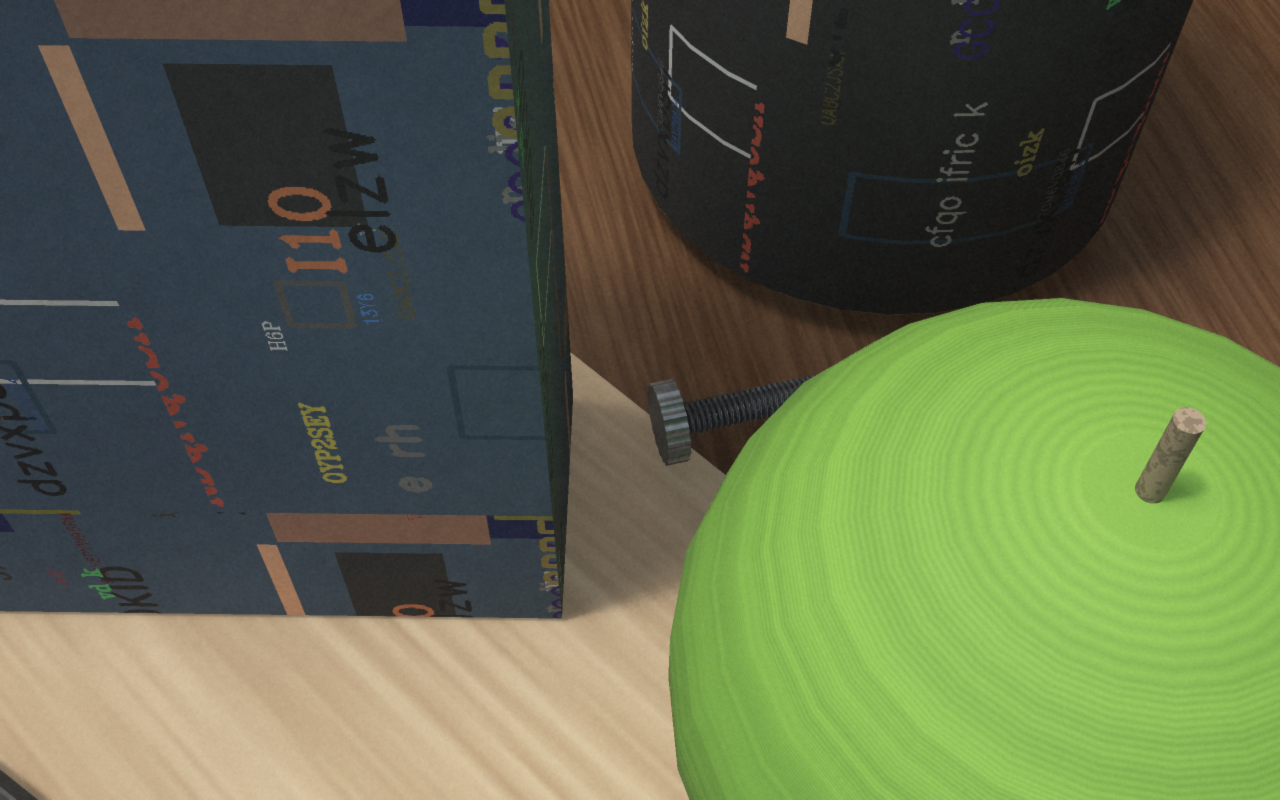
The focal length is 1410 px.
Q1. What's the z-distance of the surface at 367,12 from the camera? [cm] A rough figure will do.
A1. 11

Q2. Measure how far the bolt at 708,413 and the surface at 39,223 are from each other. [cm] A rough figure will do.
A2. 10

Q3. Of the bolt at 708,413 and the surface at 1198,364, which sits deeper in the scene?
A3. bolt at 708,413

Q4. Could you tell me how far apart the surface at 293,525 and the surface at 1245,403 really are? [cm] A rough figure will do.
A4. 11

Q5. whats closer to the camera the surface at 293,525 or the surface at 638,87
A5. surface at 293,525

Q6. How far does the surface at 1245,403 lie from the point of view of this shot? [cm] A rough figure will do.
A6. 12

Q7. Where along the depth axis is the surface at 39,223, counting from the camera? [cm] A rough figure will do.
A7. 13

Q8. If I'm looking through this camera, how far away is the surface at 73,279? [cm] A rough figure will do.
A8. 13

